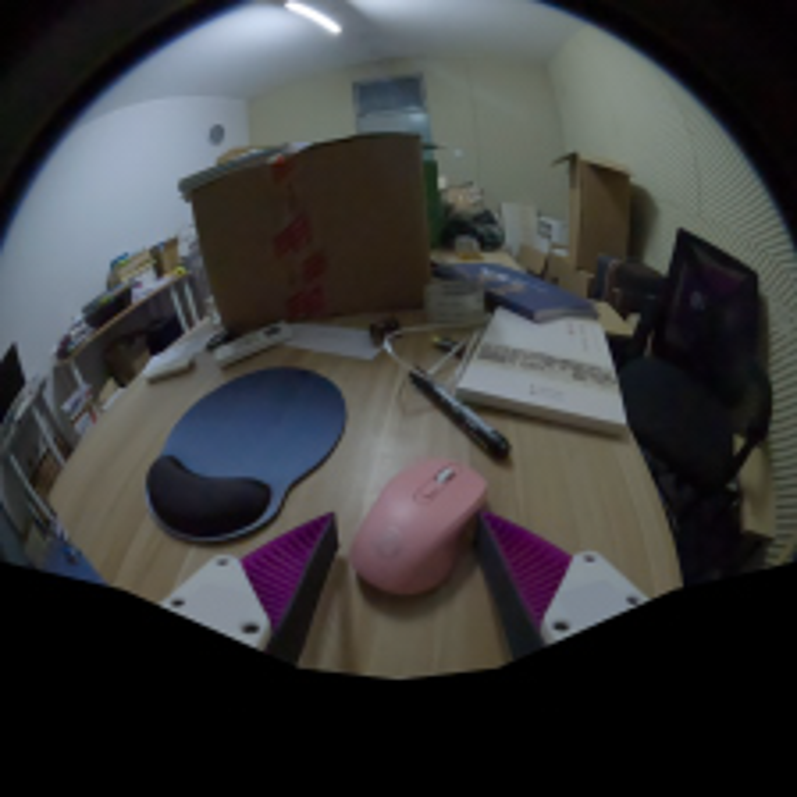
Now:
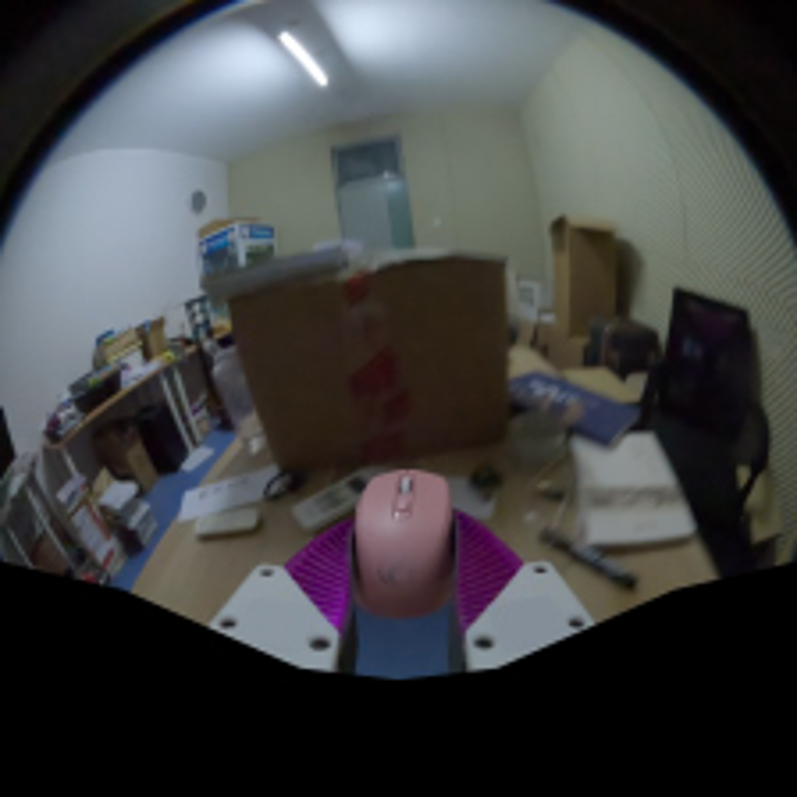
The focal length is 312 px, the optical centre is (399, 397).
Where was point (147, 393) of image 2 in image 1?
[158, 306]
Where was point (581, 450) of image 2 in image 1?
[500, 318]
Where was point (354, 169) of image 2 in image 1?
[376, 101]
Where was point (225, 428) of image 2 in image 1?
hidden
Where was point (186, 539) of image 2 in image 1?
[139, 385]
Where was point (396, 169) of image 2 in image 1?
[420, 103]
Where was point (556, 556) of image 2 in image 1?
[417, 398]
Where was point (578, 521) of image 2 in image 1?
[459, 369]
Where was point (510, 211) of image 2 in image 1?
[534, 150]
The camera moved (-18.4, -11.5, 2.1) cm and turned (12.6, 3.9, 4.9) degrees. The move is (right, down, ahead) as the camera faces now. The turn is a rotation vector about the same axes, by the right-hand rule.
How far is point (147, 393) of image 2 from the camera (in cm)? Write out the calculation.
Same point in image 1: (158, 306)
Lens distortion: too large to triangulate
Depth by eye ≈ 200.9 cm
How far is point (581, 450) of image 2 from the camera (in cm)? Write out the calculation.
Same point in image 1: (500, 318)
Lens distortion: too large to triangulate
Depth by eye ≈ 43.8 cm
